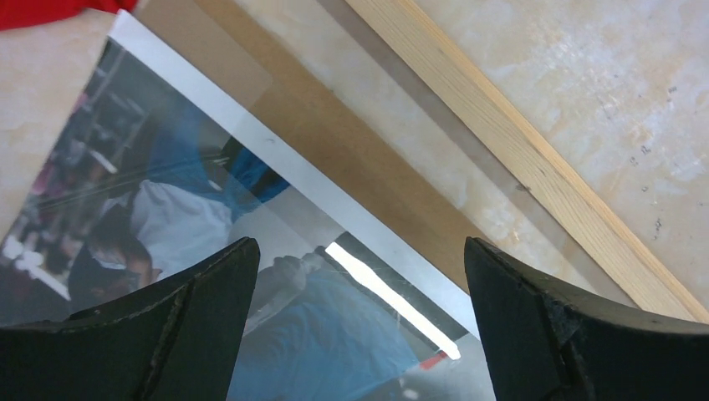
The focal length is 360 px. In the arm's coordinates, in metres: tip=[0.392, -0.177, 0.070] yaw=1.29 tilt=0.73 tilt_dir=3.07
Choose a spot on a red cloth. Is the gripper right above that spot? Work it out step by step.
Red cloth: at (28, 17)
Spot straight below the gripper: (376, 223)
Error right in the picture ≈ -0.190 m
Error up in the picture ≈ 0.109 m
Picture right, in the arm's axes = (cos(yaw), sin(yaw)) = (cos(1.29), sin(1.29)) = (0.277, 0.961)
Picture up, in the arm's axes = (-sin(yaw), cos(yaw)) = (-0.961, 0.277)
Move = error right × picture right + error up × picture up = -0.190 × (0.277, 0.961) + 0.109 × (-0.961, 0.277) = (-0.157, -0.152) m
Target = tip + move = (0.392, -0.177) + (-0.157, -0.152) = (0.235, -0.329) m
Length of the move = √((-0.157)² + (-0.152)²) = 0.219 m
Lined up (within 0.02 m)? 0.219 ≥ 0.02, so no
